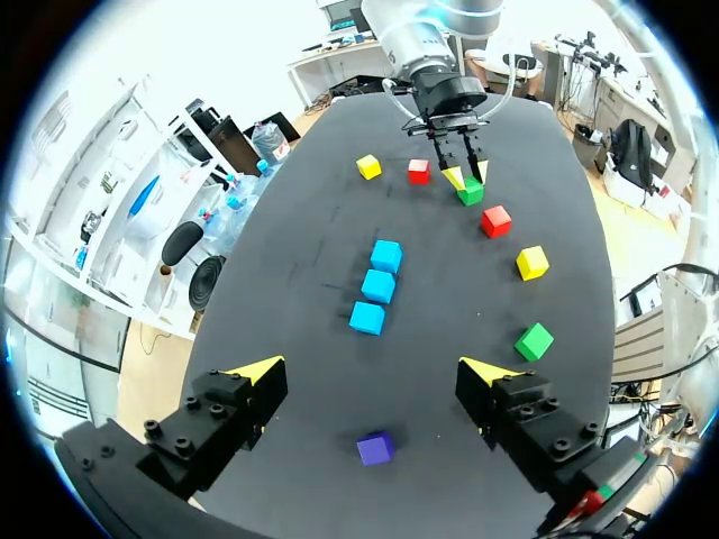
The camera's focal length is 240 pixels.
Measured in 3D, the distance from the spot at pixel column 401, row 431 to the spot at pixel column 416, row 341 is 0.110 m.
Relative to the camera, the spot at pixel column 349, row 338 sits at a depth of 0.291 m.
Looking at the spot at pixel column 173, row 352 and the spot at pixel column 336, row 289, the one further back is the spot at pixel column 173, row 352.
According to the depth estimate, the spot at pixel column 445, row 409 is 0.225 m from the camera.
